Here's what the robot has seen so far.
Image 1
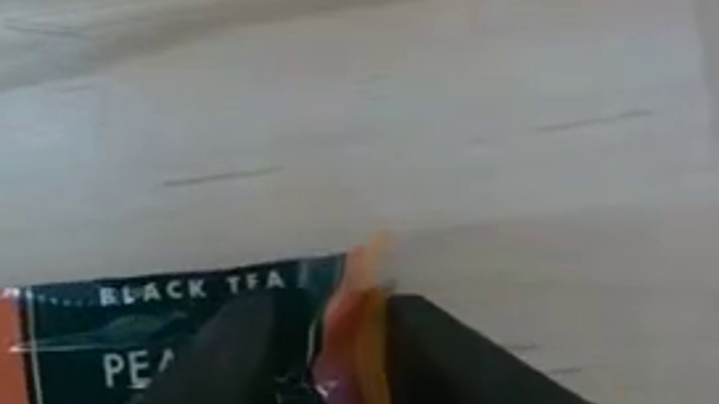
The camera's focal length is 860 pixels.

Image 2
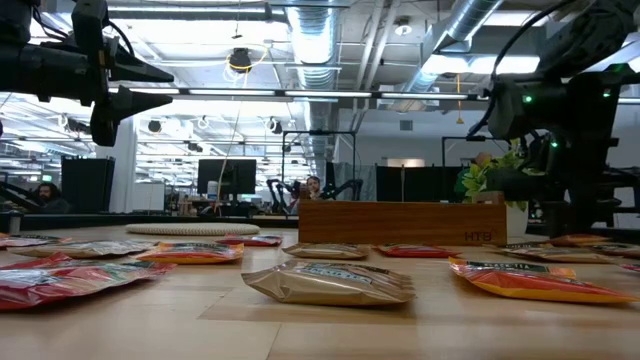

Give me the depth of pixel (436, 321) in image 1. ~100 mm.
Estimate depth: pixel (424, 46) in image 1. ~106 mm.
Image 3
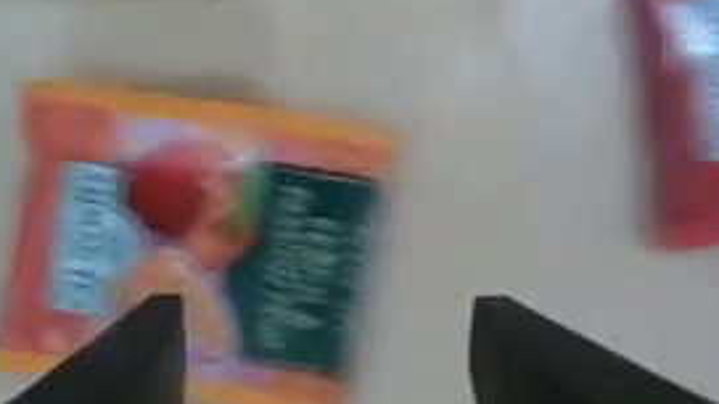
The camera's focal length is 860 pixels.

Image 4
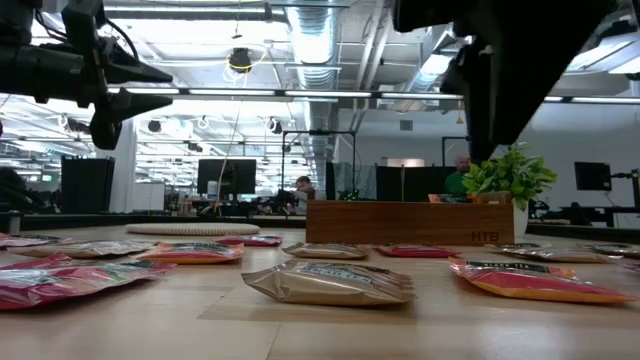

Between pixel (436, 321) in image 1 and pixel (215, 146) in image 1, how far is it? ~33 mm.
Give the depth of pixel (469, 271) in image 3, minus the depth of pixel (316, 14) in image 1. 77 mm.
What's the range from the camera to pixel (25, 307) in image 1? ~91 mm.
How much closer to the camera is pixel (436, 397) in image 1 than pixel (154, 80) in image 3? 85 mm.
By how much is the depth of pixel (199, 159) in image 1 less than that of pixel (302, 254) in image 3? 78 mm.
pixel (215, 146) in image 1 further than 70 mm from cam Yes.
